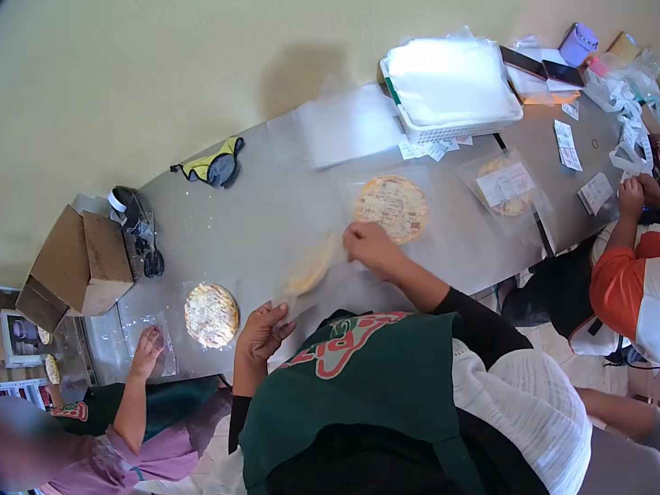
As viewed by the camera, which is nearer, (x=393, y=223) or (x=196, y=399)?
(x=393, y=223)

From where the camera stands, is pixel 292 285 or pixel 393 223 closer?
pixel 292 285

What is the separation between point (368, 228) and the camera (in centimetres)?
41.8

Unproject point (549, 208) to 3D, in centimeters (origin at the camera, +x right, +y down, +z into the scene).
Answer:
(54.1, -9.8, 52.5)

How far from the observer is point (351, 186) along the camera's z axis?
609 mm

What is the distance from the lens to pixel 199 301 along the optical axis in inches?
24.14

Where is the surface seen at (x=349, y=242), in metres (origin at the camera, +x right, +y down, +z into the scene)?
(0.030, -0.007, 0.414)

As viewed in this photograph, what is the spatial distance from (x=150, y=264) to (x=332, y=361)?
67.0cm

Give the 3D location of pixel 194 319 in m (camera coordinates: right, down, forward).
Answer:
(-0.334, 0.175, 0.606)

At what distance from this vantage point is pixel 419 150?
24.32 inches

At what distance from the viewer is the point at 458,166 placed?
1.944 feet

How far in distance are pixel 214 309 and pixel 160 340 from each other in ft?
0.75

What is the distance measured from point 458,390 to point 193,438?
81.1 centimetres

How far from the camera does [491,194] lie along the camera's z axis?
54.8cm

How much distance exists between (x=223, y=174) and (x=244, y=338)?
0.42 meters

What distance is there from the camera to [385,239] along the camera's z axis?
406mm

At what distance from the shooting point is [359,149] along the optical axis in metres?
0.63

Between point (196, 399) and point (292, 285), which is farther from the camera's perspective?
point (196, 399)

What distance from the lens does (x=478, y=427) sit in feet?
0.51

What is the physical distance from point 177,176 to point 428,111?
69.1cm

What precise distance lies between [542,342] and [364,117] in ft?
4.57

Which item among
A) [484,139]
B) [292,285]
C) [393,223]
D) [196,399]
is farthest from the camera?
[196,399]

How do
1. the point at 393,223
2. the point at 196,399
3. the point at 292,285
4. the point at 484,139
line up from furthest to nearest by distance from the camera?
the point at 196,399, the point at 484,139, the point at 393,223, the point at 292,285
